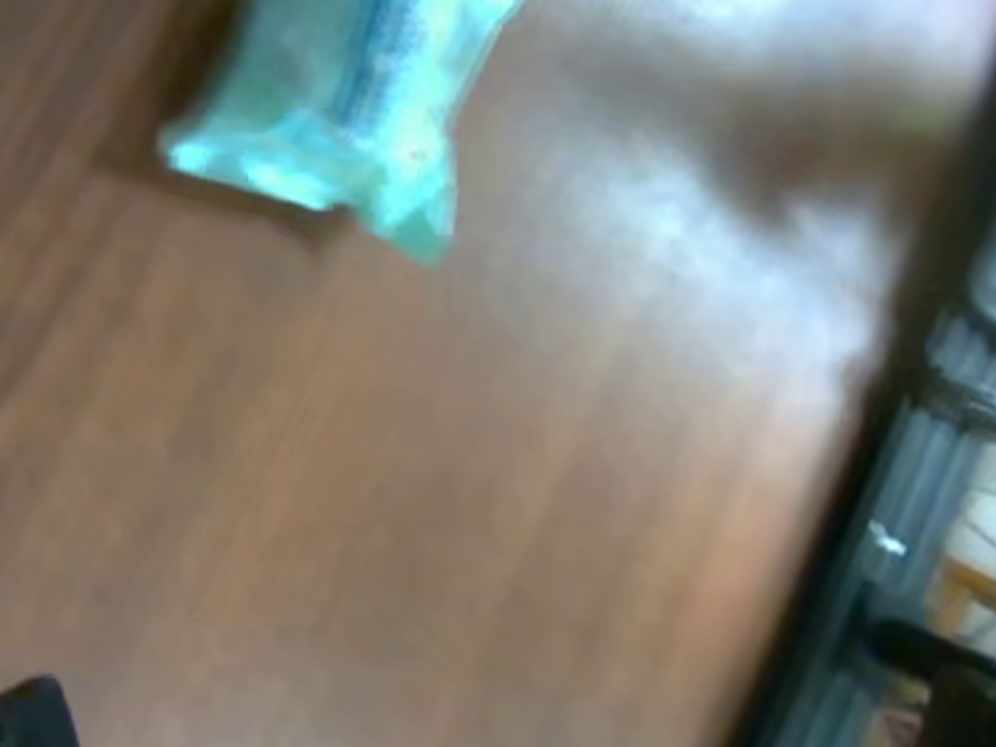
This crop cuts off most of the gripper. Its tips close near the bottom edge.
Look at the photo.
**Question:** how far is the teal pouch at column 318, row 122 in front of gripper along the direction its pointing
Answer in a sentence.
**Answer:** Counting only the direction the gripper points, the teal pouch at column 318, row 122 is ahead of the jaw tips by 16.3 centimetres.

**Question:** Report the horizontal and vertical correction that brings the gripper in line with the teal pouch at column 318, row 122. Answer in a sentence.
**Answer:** The lateral and vertical move bringing the gripper in line with the teal pouch at column 318, row 122 is 4.8 centimetres left and 4.3 centimetres up.

